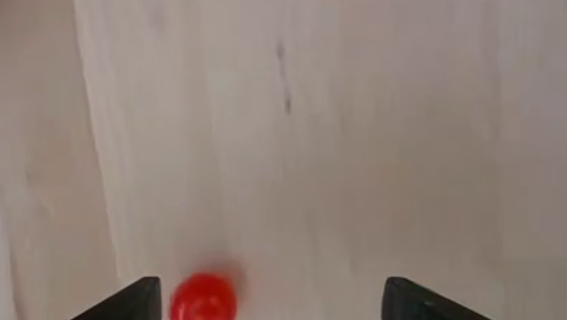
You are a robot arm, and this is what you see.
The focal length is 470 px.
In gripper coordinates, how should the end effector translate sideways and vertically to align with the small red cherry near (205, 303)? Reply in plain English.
To center the small red cherry near (205, 303) on the tool axis, the gripper moves 20 mm to the left and 23 mm down.
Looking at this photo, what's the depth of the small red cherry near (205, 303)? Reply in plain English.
The z-distance from the camera to the small red cherry near (205, 303) is 154 mm.
